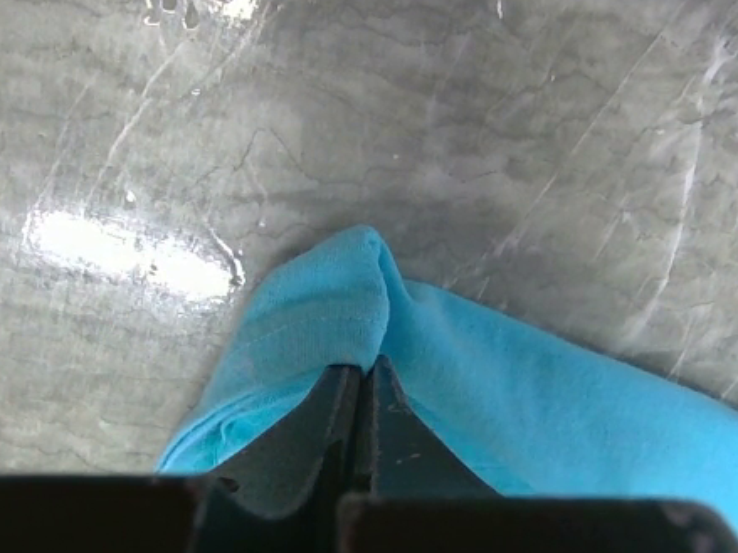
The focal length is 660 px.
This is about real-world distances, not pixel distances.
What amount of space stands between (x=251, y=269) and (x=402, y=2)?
72 millimetres

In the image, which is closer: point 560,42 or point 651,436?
point 560,42

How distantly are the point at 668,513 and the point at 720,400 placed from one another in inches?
7.16

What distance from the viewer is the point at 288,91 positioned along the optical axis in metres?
0.152

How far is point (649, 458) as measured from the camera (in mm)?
178

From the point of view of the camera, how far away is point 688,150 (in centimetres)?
16.3

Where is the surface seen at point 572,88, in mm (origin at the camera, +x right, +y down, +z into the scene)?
(49, -45, 156)

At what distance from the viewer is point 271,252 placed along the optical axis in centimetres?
16.5

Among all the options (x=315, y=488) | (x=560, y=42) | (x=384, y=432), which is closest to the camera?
(x=315, y=488)

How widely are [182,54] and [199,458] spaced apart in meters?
0.099

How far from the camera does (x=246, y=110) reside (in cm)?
15.3

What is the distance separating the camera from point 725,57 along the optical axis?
6.13 inches

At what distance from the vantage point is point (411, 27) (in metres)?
0.149

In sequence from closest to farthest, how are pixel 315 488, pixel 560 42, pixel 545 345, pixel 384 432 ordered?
pixel 315 488 → pixel 384 432 → pixel 560 42 → pixel 545 345

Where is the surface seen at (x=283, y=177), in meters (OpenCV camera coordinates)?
(-0.020, -0.024, 0.159)

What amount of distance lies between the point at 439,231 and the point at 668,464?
0.304 feet

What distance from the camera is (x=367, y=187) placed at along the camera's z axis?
0.528ft

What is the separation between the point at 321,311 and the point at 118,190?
5.6 centimetres

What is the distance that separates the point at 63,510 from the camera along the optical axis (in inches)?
1.31

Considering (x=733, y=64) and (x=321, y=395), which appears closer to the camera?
(x=321, y=395)

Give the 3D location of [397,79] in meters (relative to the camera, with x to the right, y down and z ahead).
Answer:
(0.007, -0.045, 0.153)

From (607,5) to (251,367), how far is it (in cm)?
11.7

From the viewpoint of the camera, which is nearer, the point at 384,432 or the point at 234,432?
the point at 384,432
